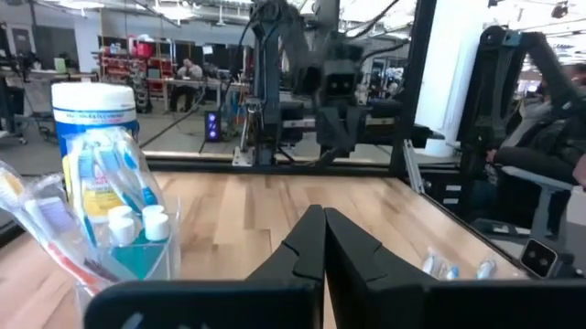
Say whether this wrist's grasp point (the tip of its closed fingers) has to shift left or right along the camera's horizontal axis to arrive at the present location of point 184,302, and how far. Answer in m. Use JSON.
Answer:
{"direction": "left", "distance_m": 0.023}

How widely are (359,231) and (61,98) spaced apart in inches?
11.91

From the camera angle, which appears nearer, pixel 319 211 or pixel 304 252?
pixel 304 252

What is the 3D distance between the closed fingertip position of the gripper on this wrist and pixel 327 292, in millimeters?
190

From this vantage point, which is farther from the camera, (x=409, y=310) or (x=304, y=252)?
(x=304, y=252)

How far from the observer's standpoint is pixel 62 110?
0.872ft

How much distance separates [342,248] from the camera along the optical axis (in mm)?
75

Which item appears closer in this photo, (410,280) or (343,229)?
(410,280)

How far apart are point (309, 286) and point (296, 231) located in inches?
1.93

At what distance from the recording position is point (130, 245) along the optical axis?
20.0 centimetres

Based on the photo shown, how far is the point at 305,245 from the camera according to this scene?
7.4cm

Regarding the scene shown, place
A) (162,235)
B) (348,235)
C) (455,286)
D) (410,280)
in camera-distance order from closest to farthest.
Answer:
(455,286) → (410,280) → (348,235) → (162,235)

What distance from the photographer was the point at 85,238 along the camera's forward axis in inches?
5.95

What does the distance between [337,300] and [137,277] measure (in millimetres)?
167

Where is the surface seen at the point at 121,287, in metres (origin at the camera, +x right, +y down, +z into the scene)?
(-0.021, 0.014, 0.035)

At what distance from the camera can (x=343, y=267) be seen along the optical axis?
7.5cm

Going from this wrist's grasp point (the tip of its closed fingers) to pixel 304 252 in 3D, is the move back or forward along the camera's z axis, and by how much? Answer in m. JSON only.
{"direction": "back", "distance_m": 0.039}

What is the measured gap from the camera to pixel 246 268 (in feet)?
0.953

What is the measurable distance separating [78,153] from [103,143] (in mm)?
17

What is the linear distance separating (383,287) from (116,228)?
0.653ft

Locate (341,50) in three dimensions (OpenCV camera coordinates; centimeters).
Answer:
(6.3, -15.8, 40.1)

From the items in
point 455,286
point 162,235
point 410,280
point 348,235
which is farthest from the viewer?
point 162,235

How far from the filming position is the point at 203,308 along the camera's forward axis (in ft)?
0.117

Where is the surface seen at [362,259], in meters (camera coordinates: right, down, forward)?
(0.015, 0.021, 0.067)

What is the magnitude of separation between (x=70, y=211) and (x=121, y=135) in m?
0.081

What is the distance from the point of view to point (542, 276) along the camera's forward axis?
0.878 ft

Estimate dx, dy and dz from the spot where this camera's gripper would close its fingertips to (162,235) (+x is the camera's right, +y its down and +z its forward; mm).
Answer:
(-105, 30, 102)
